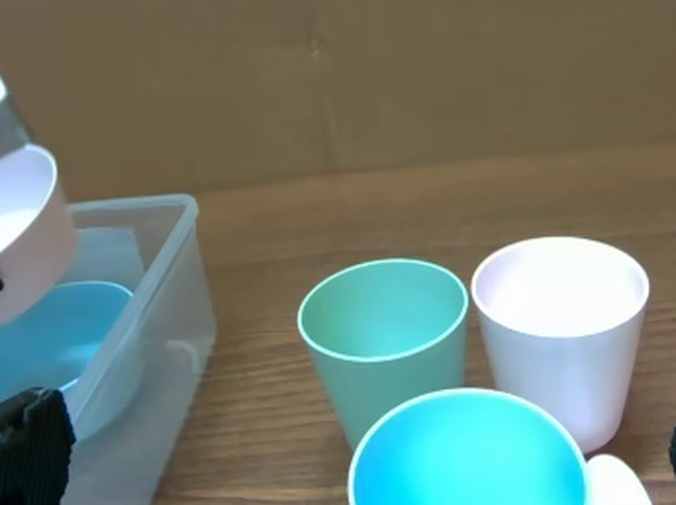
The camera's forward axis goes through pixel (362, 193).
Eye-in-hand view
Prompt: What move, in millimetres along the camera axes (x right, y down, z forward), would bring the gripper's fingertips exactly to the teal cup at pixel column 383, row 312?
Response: 11, 27, 236

